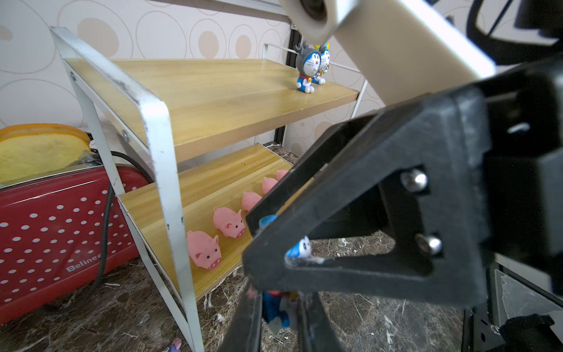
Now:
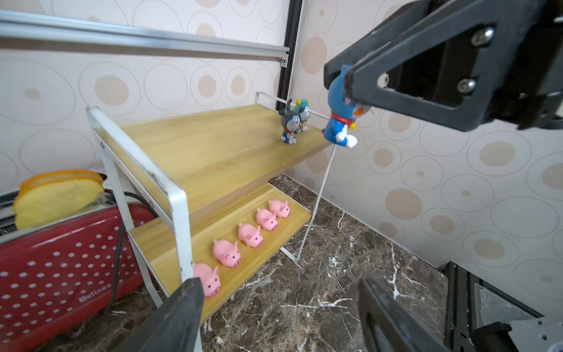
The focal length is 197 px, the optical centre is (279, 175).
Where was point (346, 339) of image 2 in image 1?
[357, 322]
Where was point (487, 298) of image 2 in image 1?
[509, 284]
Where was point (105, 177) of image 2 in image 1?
[91, 136]
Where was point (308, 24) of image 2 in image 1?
out of view
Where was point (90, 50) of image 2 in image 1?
out of view
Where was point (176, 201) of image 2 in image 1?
[152, 115]
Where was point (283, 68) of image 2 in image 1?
[293, 30]
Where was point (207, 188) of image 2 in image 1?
[202, 122]
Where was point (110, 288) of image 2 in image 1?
[100, 258]
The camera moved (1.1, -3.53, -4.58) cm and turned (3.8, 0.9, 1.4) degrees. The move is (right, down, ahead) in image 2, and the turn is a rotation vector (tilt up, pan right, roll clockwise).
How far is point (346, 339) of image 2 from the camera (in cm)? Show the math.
Same point in image 1: (357, 322)
Lens distortion: small, but non-square pixels can throw off triangulation
Depth ≈ 40.0 cm
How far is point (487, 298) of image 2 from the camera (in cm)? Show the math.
Same point in image 1: (509, 284)
Lens distortion: small, but non-square pixels can throw off triangulation
Depth ≈ 52.0 cm
